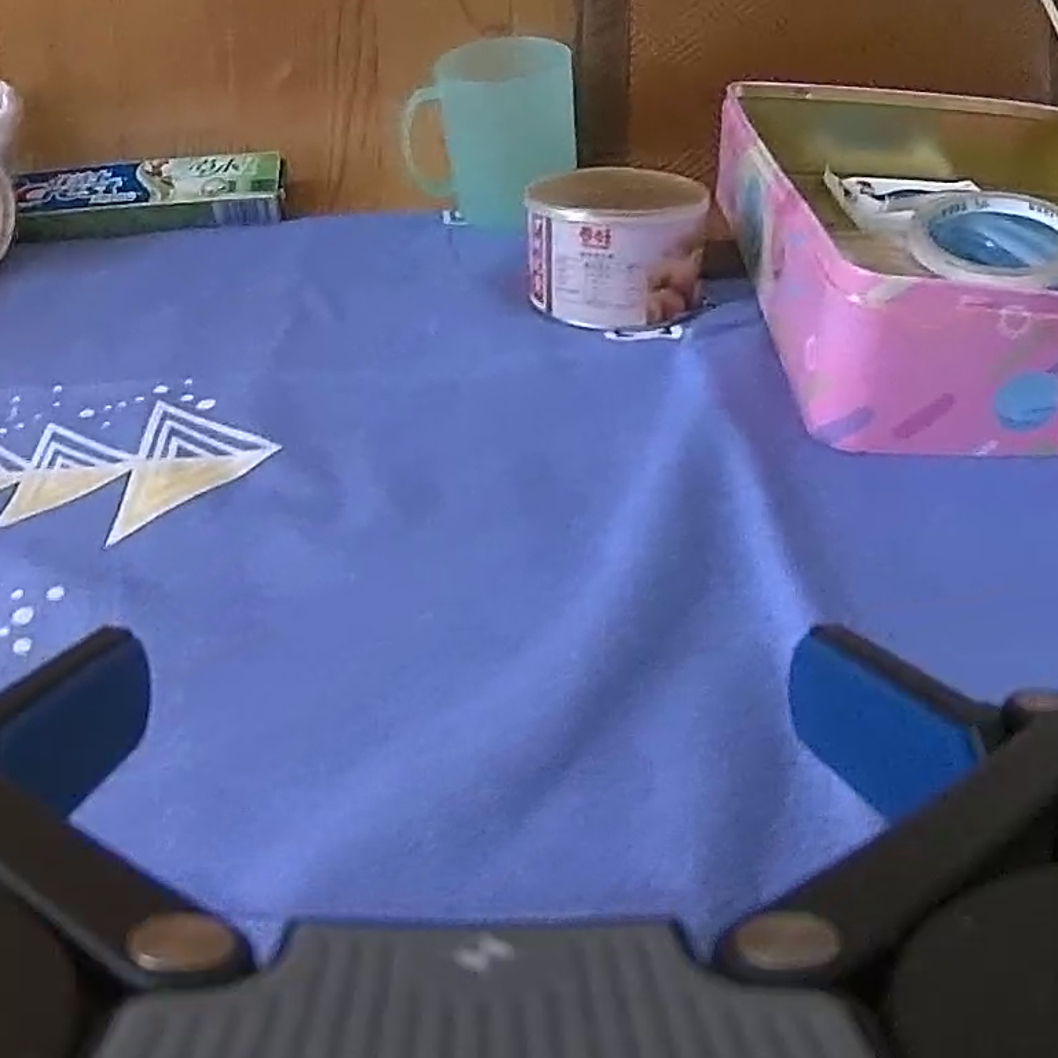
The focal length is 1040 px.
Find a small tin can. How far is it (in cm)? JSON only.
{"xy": [617, 265], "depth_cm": 44.0}
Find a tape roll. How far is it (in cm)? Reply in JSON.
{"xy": [1000, 239], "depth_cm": 45.6}
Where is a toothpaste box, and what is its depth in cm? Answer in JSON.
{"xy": [149, 187], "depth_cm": 60.1}
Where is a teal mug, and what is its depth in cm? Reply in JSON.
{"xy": [491, 128], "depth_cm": 57.1}
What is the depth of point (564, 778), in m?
0.24
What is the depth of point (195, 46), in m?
0.63
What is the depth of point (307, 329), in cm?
46.1
